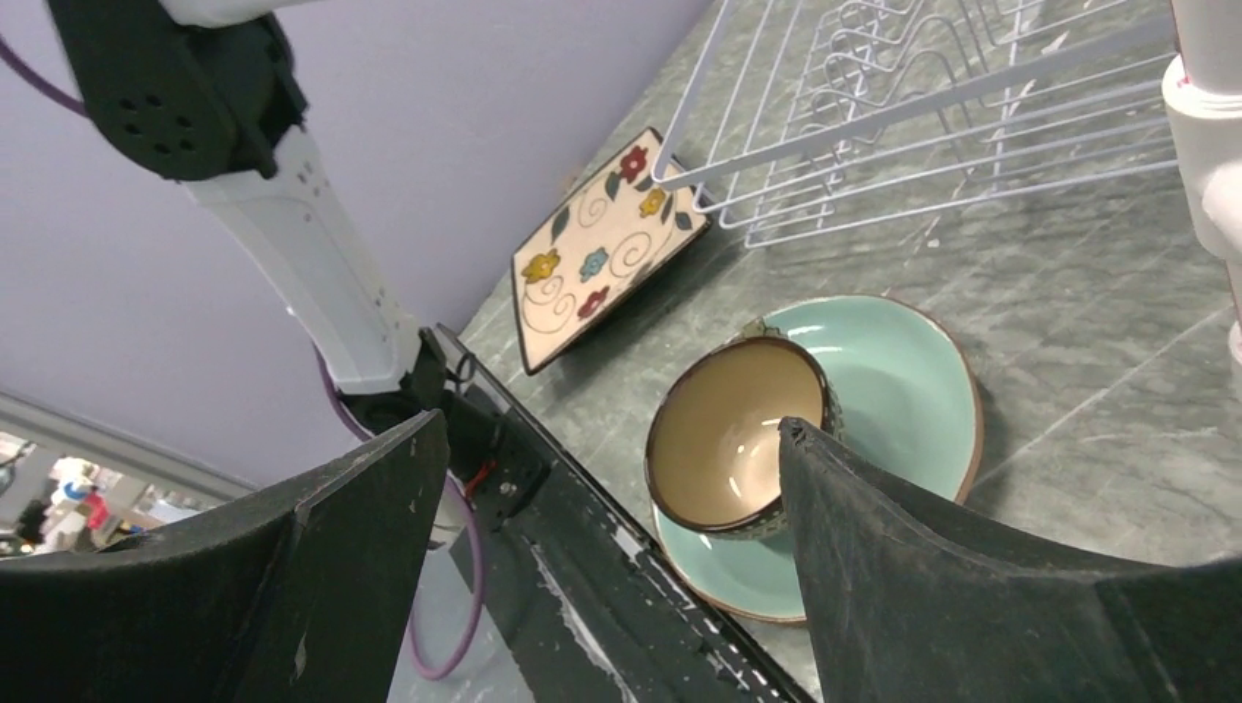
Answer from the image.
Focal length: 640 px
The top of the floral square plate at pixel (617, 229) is 3.7 cm above the tabletop.
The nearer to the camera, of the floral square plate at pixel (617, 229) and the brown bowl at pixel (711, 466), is the brown bowl.
